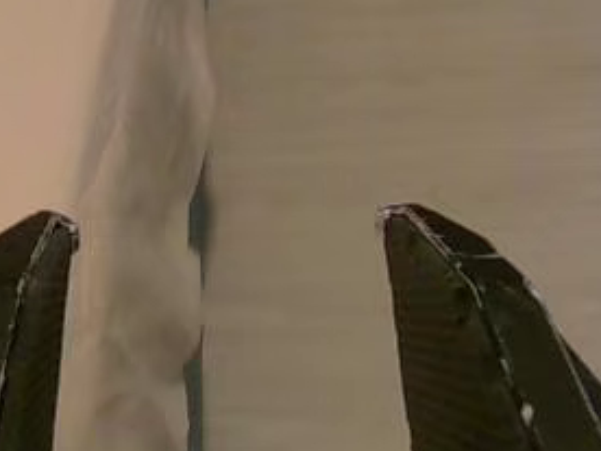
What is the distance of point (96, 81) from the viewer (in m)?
0.62

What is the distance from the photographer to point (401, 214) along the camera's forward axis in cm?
11.3

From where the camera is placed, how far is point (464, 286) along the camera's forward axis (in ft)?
0.30

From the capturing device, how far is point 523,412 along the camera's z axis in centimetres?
8.0

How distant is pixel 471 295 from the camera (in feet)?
0.30

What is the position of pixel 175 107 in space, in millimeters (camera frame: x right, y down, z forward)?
(-109, -101, 774)

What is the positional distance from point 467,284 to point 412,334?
0.02 metres

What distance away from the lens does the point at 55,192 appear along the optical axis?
1.803 feet

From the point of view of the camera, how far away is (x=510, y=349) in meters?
0.09

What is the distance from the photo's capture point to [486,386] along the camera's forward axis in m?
0.09

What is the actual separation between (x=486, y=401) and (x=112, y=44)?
611 mm

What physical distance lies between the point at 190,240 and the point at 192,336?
111mm

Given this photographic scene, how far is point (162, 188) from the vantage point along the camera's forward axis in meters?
0.74

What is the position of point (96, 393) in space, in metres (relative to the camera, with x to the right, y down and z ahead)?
(-0.115, 0.094, 0.509)

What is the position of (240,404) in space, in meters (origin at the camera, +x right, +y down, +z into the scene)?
(-0.064, 0.180, 0.947)
